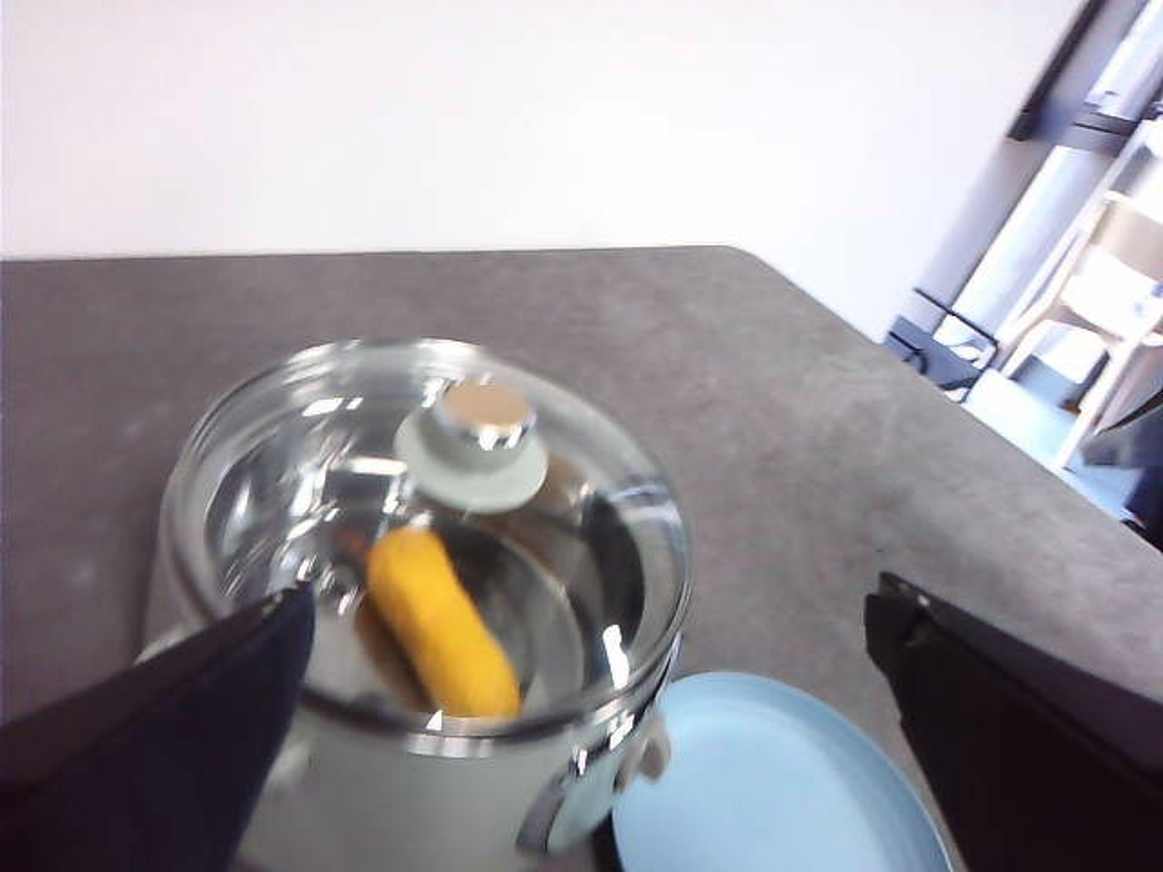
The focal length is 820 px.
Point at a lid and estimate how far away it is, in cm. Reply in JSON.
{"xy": [357, 440], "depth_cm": 43.8}
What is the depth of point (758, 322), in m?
1.022
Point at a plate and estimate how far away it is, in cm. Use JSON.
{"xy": [773, 782], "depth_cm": 48.3}
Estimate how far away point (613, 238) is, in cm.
107.5
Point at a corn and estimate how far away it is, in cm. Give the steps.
Location: (422, 600)
Endpoints: (406, 649), (477, 609)
Apparent size = √((477 − 406)² + (649 − 609)²) = 81 px
Real size ≈ 4.0 cm
Distance = focal length × real size ÷ apparent size = 820 × 4.0 ÷ 81 = 40.5 cm
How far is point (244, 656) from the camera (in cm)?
10.7
